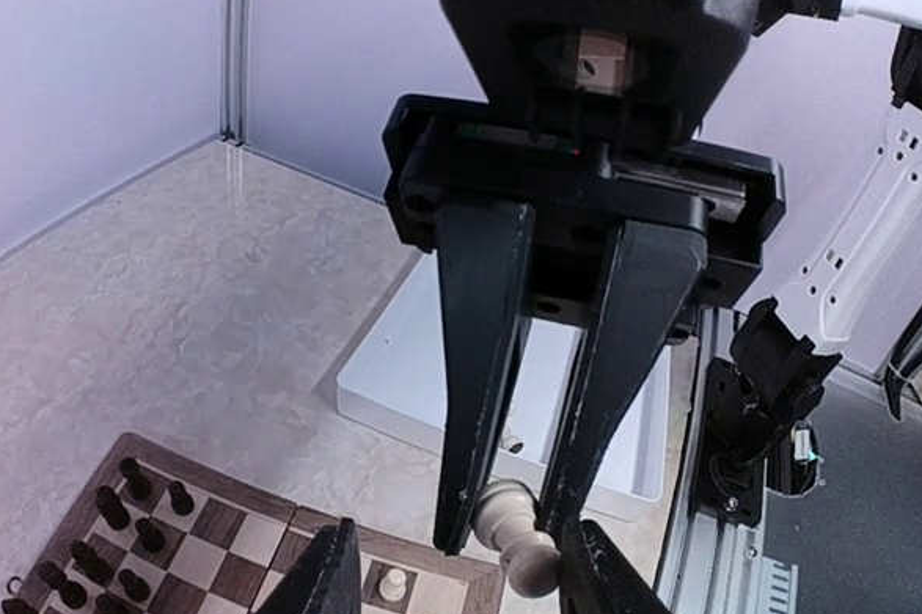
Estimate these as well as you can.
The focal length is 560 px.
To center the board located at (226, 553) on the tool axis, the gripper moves 5.5 inches to the left and 7.9 inches down.
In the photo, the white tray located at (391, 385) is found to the left of the gripper.
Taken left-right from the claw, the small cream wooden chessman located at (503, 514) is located 0.4 inches to the right.
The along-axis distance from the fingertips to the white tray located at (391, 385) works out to 12.3 inches.
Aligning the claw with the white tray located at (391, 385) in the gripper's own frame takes 2.0 inches to the left and 8.0 inches down.
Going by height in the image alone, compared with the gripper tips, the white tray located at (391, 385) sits higher.
